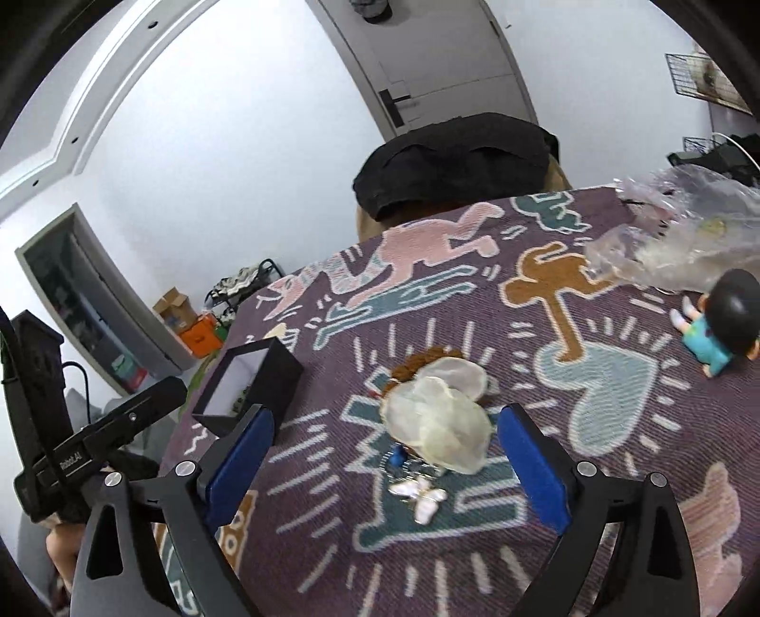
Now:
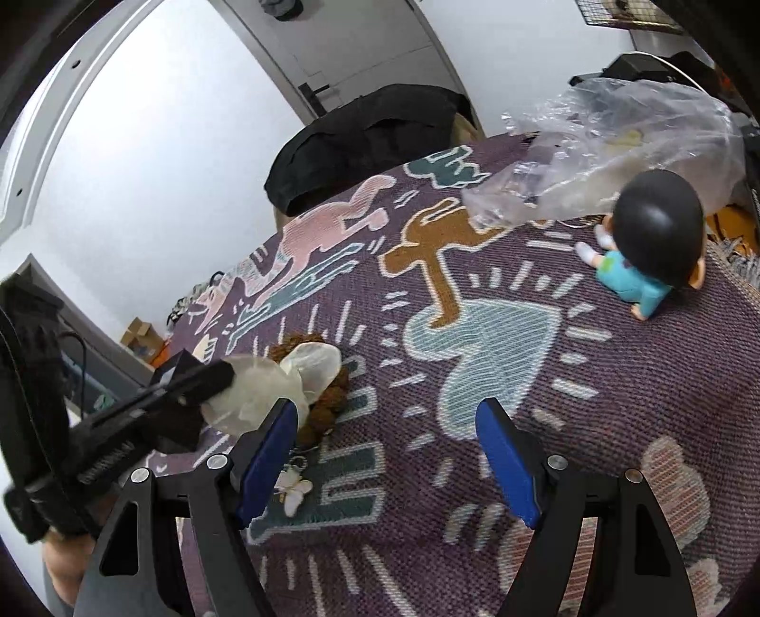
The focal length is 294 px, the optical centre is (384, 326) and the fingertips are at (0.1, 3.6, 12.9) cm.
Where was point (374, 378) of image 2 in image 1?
[508, 398]
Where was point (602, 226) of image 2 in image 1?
[690, 299]
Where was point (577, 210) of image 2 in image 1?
[679, 285]
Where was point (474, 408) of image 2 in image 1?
[598, 431]
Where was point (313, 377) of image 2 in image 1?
[457, 391]
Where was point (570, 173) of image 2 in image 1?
[678, 253]
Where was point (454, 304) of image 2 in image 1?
[577, 344]
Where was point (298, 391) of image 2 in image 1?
[451, 404]
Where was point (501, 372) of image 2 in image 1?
[617, 405]
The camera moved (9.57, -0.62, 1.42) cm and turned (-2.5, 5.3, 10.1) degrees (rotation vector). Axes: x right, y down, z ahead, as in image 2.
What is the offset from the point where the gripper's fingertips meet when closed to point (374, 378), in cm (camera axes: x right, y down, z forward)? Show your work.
Same point in image 1: (508, 398)
Lens distortion: too large to triangulate
Depth by eye ≈ 21.3 cm
Right of the camera = (x - centre x) · depth / focal length = (374 - 384) · 21.3 / 294 = -0.7 cm
Down from the camera = (y - centre y) · depth / focal length = (378 - 326) · 21.3 / 294 = 3.8 cm
Offset = (right, down, depth) - fingertips = (-0.7, 3.8, 21.3) - (0.1, 3.6, 12.9) = (-0.8, 0.2, 8.4) cm
Between the fingers? no
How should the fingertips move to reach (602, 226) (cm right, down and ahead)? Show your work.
Same point in image 1: (690, 299)
Lens distortion: too large to triangulate
Depth by eye ≈ 17.0 cm
Right of the camera ≈ 16.7 cm
Down from the camera ≈ -7.7 cm
Offset = (right, down, depth) - fingertips = (16.7, -7.7, 17.0) - (0.1, 3.6, 12.9) = (16.6, -11.3, 4.1) cm
Between the fingers? no
